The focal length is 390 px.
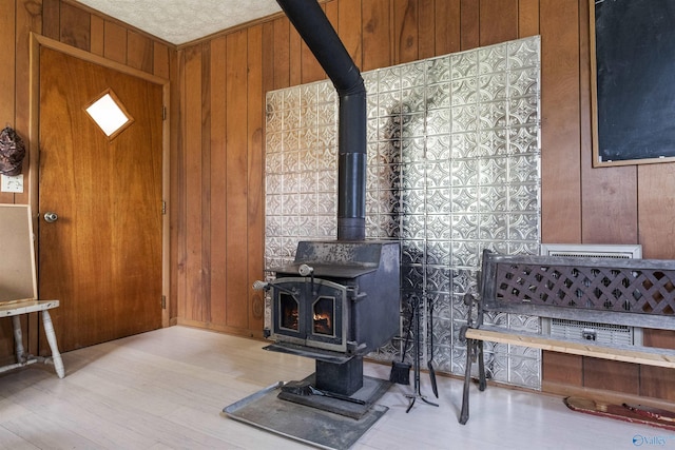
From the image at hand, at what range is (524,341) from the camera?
1773 millimetres

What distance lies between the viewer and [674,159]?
1852 mm

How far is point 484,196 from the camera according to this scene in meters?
2.24

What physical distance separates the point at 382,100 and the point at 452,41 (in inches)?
21.0

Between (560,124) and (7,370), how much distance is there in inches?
131

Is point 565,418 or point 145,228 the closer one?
point 565,418

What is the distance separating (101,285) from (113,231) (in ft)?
1.37

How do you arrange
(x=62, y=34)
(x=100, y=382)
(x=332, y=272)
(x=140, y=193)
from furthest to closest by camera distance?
1. (x=140, y=193)
2. (x=62, y=34)
3. (x=100, y=382)
4. (x=332, y=272)

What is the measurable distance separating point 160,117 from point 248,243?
4.58 ft

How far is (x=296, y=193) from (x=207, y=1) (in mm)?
1490

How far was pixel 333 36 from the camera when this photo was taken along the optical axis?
1897 mm

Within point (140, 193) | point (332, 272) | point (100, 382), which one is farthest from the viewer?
point (140, 193)

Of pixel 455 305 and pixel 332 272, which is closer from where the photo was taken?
pixel 332 272

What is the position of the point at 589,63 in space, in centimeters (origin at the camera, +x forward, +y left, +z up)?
(201, -128, 82)

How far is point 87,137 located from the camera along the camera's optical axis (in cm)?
290

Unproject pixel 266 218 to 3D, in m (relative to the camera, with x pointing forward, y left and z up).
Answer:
(3.03, 0.55, 0.05)

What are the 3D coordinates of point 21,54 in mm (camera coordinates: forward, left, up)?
(2580, 2070, 1119)

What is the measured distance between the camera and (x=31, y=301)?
2.33 m

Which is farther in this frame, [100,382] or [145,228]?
[145,228]

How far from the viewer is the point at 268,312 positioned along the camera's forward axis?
9.81 feet

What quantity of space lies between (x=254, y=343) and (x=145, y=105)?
7.07 ft

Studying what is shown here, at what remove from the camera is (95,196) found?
9.71ft

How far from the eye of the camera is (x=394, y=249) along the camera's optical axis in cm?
217
